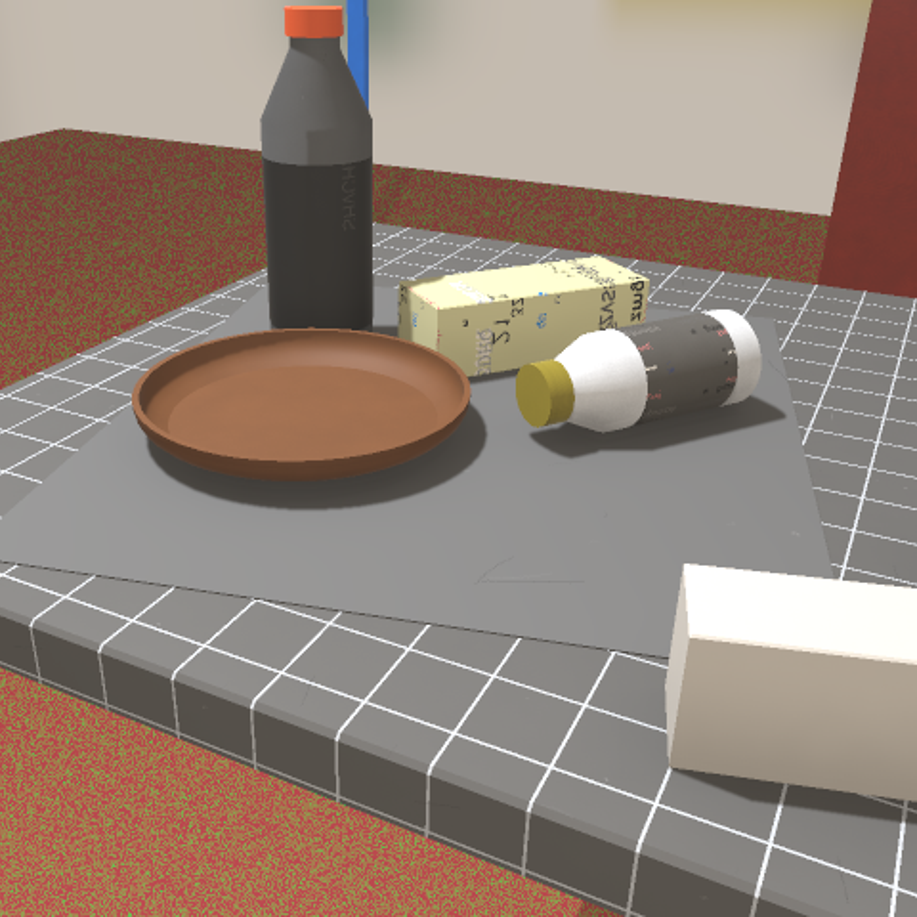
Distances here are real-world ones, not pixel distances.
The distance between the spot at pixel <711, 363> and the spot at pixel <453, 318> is 13.3 cm.
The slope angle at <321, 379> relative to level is 0°.
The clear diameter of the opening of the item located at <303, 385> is 15.5 cm.
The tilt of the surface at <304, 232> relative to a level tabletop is 90°.
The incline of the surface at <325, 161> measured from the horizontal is 89°.
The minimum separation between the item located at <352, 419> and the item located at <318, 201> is 0.5 cm.
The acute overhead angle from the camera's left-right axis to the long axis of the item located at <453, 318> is 26°.
